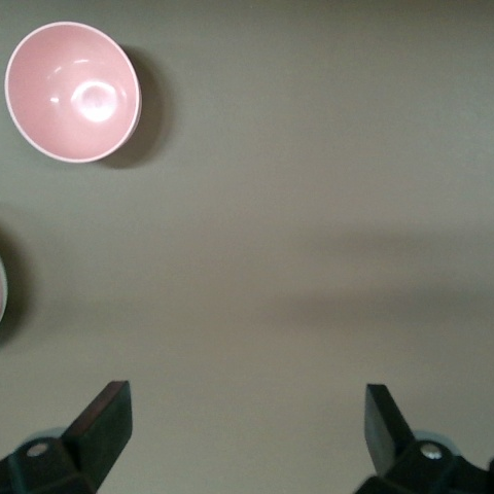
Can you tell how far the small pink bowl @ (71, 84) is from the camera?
43.7 cm.
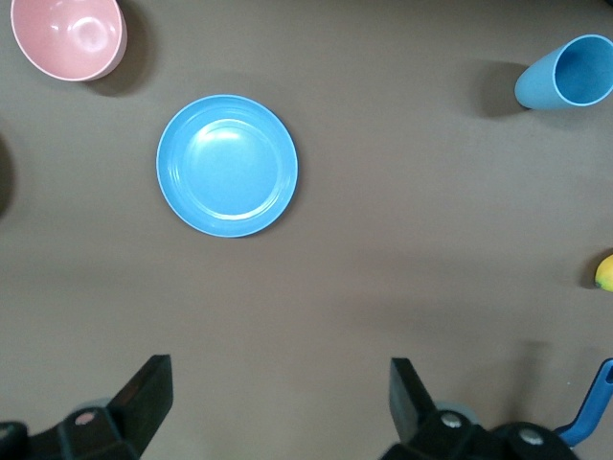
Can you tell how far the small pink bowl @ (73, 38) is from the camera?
50.0 cm.
